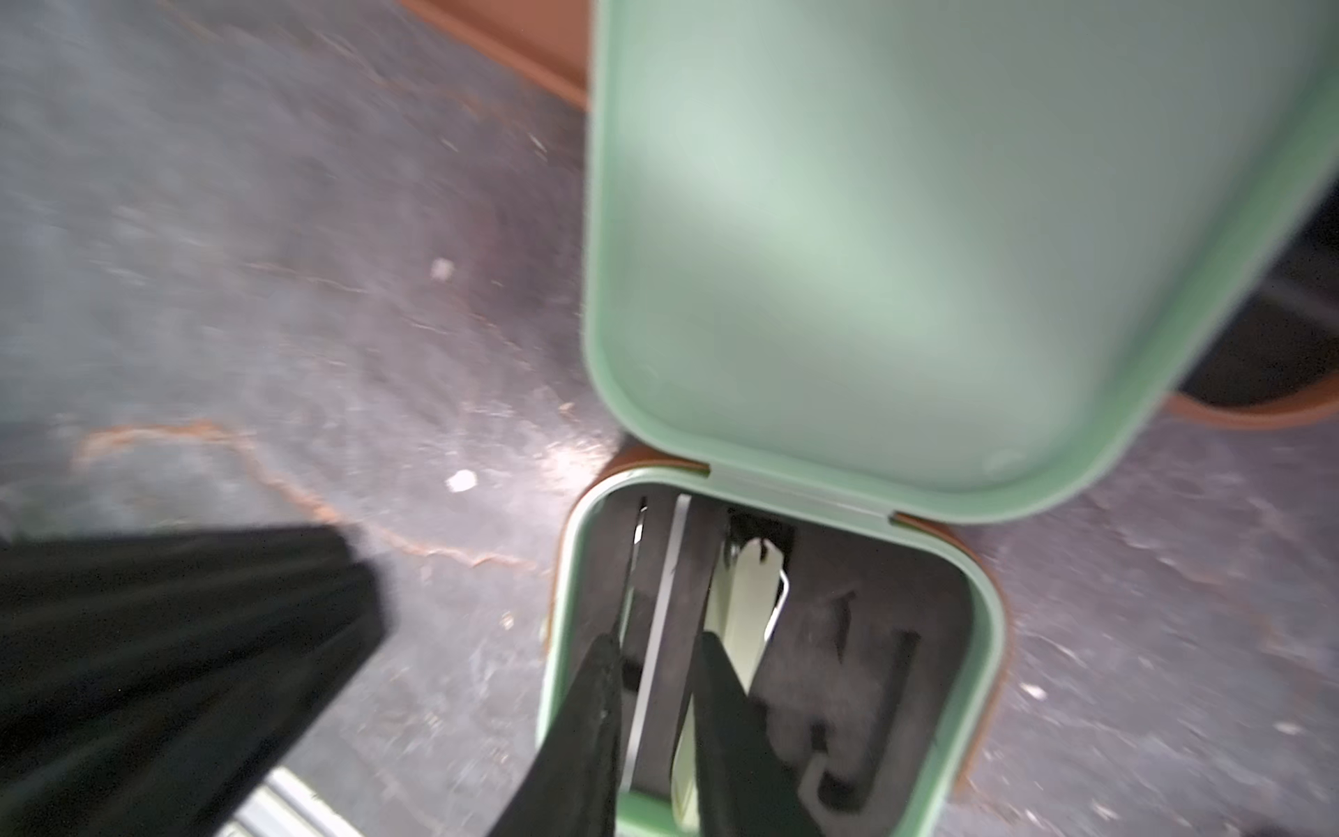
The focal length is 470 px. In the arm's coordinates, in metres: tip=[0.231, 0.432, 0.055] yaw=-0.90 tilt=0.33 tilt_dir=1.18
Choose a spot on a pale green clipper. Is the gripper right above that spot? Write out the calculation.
Pale green clipper: pixel (747, 602)
Going straight down, the gripper lands at: (685, 571)
Gap right in the picture ~ 0.017 m
Gap up in the picture ~ -0.002 m
Picture right, in the arm's axes = (cos(yaw), sin(yaw)) = (cos(-0.90), sin(-0.90)) = (0.622, -0.783)
Picture up, in the arm's axes = (-sin(yaw), cos(yaw)) = (0.783, 0.622)
Move = gap right * picture right + gap up * picture up = 0.017 * (0.622, -0.783) + (-0.002) * (0.783, 0.622) = (0.009, -0.015) m
Goal = tip + move = (0.231, 0.432) + (0.009, -0.015) = (0.240, 0.417) m
Length of the move = sqrt(0.009**2 + (-0.015)**2) = 0.017 m
Lined up (within 0.02 m)? 0.017 < 0.02, so yes
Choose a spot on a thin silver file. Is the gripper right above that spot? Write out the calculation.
Thin silver file: pixel (670, 572)
Going straight down, the gripper lands at: (685, 571)
Gap right in the picture ~ -0.004 m
Gap up in the picture ~ 0.000 m
Picture right, in the arm's axes = (cos(yaw), sin(yaw)) = (cos(-0.90), sin(-0.90)) = (0.622, -0.783)
Picture up, in the arm's axes = (-sin(yaw), cos(yaw)) = (0.783, 0.622)
Move = gap right * picture right + gap up * picture up = -0.004 * (0.622, -0.783) + 0.000 * (0.783, 0.622) = (-0.002, 0.003) m
Goal = tip + move = (0.231, 0.432) + (-0.002, 0.003) = (0.229, 0.435) m
Length of the move = sqrt((-0.002)**2 + 0.003**2) = 0.004 m
Lined up (within 0.02 m)? 0.004 < 0.02, so yes
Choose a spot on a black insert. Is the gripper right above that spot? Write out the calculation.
Black insert: pixel (855, 616)
Going straight down, the gripper lands at: (685, 571)
Gap right in the picture ~ 0.046 m
Gap up in the picture ~ -0.007 m
Picture right, in the arm's axes = (cos(yaw), sin(yaw)) = (cos(-0.90), sin(-0.90)) = (0.622, -0.783)
Picture up, in the arm's axes = (-sin(yaw), cos(yaw)) = (0.783, 0.622)
Move = gap right * picture right + gap up * picture up = 0.046 * (0.622, -0.783) + (-0.007) * (0.783, 0.622) = (0.023, -0.040) m
Goal = tip + move = (0.231, 0.432) + (0.023, -0.040) = (0.254, 0.392) m
Length of the move = sqrt(0.023**2 + (-0.040)**2) = 0.046 m
Lined up (within 0.02 m)? 0.046 >= 0.02, so no
